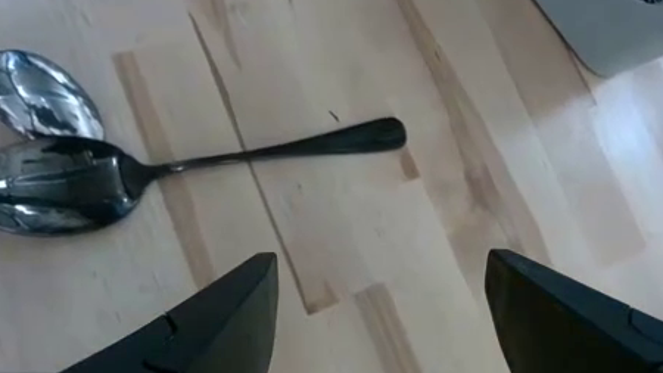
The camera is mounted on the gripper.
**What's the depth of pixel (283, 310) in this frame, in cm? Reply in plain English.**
Pixel (283, 310) sits 23.1 centimeters from the camera.

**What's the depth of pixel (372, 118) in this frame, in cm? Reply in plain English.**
Pixel (372, 118) sits 26.8 centimeters from the camera.

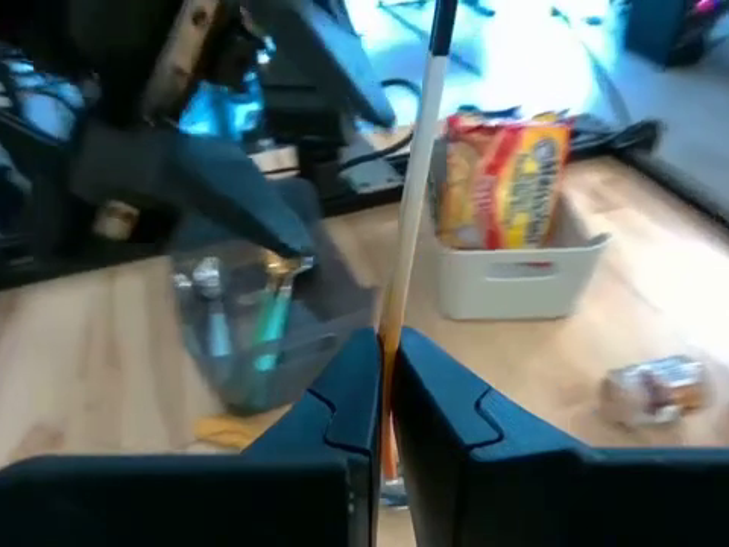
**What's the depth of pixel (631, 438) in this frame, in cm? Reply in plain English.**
Pixel (631, 438) sits 34.2 centimeters from the camera.

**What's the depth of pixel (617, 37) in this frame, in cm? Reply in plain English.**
Pixel (617, 37) sits 342.7 centimeters from the camera.

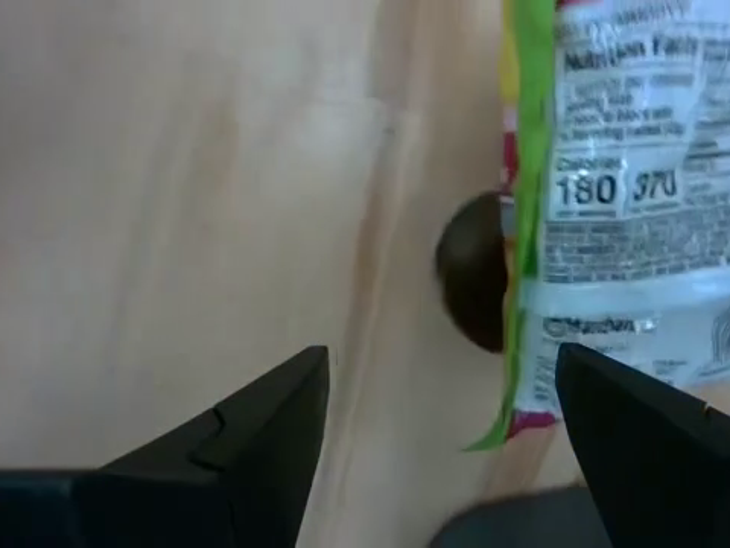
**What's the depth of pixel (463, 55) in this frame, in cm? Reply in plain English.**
Pixel (463, 55) sits 12.4 centimeters from the camera.

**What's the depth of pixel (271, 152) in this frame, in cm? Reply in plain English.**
Pixel (271, 152) sits 11.8 centimeters from the camera.

